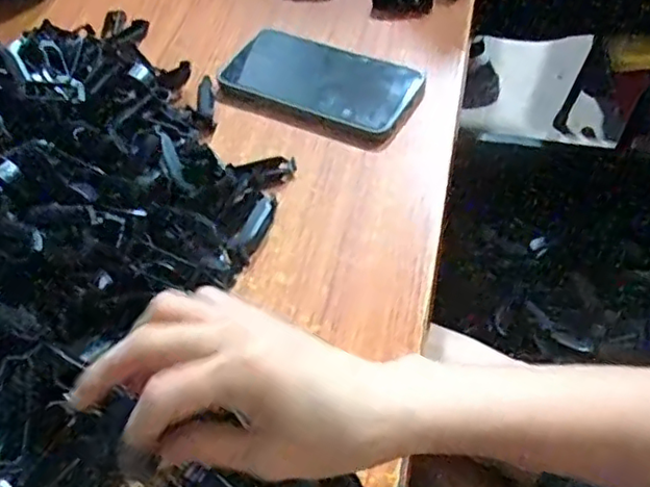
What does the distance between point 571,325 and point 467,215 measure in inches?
8.02

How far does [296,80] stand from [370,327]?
0.234 m

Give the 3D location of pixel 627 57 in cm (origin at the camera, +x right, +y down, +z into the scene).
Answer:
(38.6, -23.7, 82.9)

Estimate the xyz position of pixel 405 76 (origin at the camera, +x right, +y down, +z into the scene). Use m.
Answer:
(0.063, -0.131, 0.508)

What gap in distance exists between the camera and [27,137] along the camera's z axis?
0.452 meters

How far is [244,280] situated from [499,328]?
1.612 ft

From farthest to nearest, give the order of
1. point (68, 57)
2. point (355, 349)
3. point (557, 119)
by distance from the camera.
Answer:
point (557, 119) → point (68, 57) → point (355, 349)

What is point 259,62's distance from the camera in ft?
1.818

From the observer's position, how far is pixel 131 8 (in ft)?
2.190

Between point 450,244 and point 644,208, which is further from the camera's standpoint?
point 450,244

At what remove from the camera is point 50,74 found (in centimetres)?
52.2

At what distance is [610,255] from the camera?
822 millimetres

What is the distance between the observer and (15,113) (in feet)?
1.505

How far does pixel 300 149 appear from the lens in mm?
496

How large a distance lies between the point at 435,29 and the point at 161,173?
280 mm

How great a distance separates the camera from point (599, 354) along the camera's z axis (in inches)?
31.28

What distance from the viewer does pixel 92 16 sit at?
677mm

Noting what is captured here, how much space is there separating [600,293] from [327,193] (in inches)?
19.17

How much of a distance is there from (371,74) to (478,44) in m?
0.849

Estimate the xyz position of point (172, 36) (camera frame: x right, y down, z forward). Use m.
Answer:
(-0.148, -0.200, 0.624)

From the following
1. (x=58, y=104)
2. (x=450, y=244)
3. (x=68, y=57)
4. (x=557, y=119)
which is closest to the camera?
(x=58, y=104)

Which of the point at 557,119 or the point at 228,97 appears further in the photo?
the point at 557,119

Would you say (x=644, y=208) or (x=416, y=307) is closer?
(x=416, y=307)
